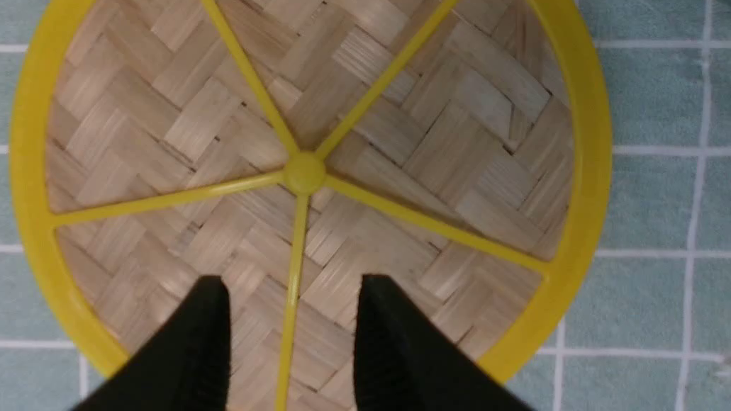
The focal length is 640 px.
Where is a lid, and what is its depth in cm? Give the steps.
Position in the image: (313, 113)
Edges: (10, 155), (611, 155)
Size in pixels = 611 − 10 = 601 px
Real size ≈ 21.5 cm
Depth = focal length × real size / size in pixels = 640 × 21.5 / 601 = 22.9 cm
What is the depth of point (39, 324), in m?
0.257
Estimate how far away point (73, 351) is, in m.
0.257
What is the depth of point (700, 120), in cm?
24.0
